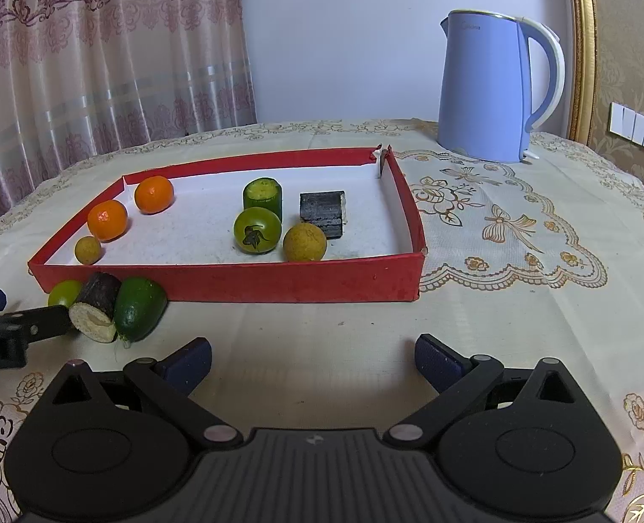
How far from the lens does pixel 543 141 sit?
1.699 feet

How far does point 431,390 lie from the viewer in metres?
0.14

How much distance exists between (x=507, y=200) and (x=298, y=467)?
0.33m

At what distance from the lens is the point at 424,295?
18.9cm

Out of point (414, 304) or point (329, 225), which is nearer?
point (414, 304)

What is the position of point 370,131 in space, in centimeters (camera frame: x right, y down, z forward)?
(8.6, -22.8, 52.0)

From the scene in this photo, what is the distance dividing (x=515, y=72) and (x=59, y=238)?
58.4cm

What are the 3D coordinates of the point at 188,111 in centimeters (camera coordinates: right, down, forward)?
(-50.8, -57.8, 104.3)

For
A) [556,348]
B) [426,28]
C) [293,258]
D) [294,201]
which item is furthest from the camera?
[426,28]

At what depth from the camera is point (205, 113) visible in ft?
3.67

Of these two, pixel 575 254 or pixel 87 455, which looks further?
pixel 575 254

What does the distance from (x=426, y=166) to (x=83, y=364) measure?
1.261 ft

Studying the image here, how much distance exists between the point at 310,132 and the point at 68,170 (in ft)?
1.94

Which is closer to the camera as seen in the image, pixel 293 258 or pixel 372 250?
pixel 293 258

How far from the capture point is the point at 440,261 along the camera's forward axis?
0.22 m

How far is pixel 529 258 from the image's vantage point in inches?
8.28

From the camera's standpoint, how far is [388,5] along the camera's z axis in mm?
778

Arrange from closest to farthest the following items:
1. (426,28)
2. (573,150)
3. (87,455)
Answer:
(87,455), (573,150), (426,28)

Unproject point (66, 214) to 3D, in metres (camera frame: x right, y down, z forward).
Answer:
(-0.368, -0.070, 0.346)

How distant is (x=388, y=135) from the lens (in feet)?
1.62

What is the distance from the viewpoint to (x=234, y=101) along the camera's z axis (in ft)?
3.98

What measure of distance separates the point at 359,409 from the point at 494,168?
1.240 feet

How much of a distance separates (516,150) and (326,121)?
0.37m
